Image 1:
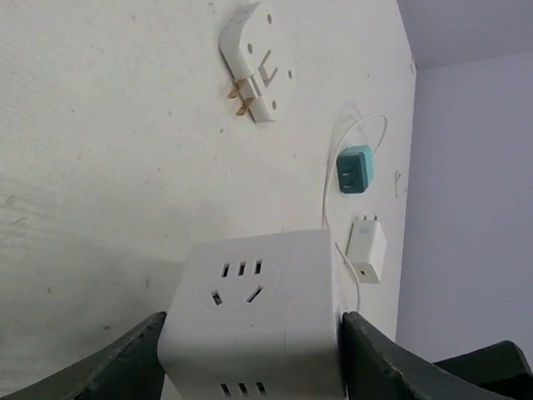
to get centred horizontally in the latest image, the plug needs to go left.
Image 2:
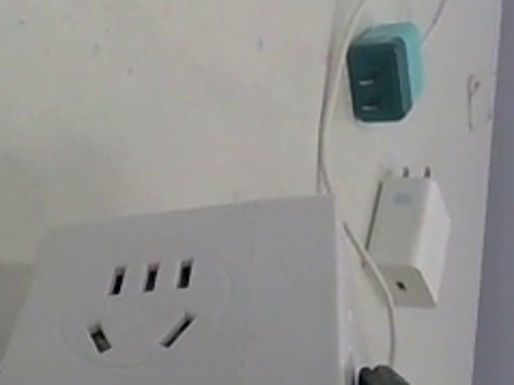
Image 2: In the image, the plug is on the right.
